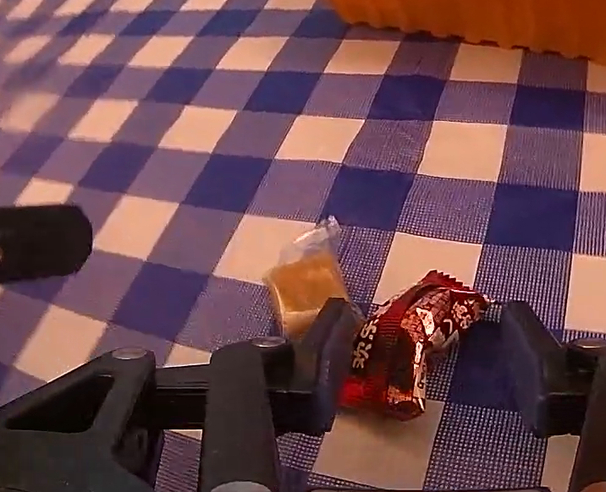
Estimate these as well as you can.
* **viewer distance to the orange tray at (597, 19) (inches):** 8
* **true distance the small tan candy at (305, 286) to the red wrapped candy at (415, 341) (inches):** 2
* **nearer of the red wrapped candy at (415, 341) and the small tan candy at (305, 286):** red wrapped candy
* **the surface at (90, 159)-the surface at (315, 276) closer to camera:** surface at (315, 276)
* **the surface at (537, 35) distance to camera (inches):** 9
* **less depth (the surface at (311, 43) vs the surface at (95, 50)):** surface at (311, 43)
